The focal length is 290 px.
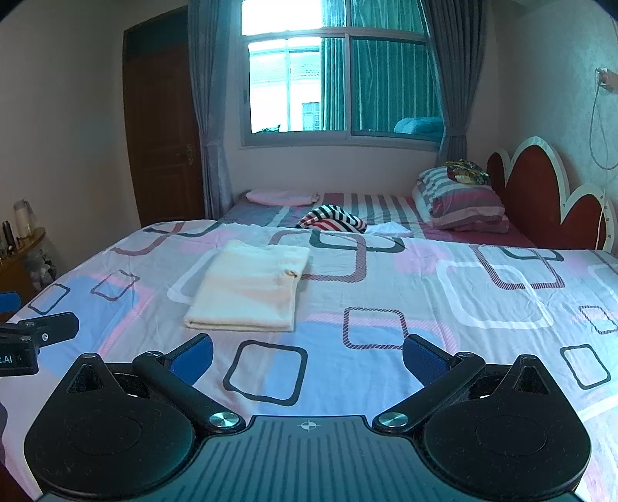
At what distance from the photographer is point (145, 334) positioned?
429mm

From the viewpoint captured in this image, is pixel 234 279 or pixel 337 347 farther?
pixel 234 279

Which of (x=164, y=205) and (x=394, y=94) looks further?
(x=164, y=205)

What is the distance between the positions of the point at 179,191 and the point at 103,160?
84.6 centimetres

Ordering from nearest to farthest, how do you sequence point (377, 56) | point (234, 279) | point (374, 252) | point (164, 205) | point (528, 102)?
1. point (234, 279)
2. point (374, 252)
3. point (528, 102)
4. point (377, 56)
5. point (164, 205)

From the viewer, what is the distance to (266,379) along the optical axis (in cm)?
36.7

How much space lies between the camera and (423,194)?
1.800 metres

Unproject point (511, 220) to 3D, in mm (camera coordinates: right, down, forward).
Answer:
(1339, -305, 1560)

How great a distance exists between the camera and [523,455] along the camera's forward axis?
36 mm

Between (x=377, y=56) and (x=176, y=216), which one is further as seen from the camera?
(x=176, y=216)

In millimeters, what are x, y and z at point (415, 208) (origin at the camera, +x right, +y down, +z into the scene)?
(728, -402, 1888)

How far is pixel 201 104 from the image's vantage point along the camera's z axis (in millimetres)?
1888

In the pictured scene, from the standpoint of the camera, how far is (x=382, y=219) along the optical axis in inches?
66.75

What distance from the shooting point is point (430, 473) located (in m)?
0.040

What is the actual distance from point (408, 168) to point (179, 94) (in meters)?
2.004

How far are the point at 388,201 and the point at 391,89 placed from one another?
0.950 meters

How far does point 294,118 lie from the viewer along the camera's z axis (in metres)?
2.180

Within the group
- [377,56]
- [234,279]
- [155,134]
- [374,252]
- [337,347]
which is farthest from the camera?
[155,134]

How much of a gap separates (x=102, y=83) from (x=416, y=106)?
2.802 m

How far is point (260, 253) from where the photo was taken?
626 millimetres

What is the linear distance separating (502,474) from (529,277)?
2.482ft

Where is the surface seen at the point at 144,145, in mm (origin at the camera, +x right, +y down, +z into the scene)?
(-1554, -1138, 2216)

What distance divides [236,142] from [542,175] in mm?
2239
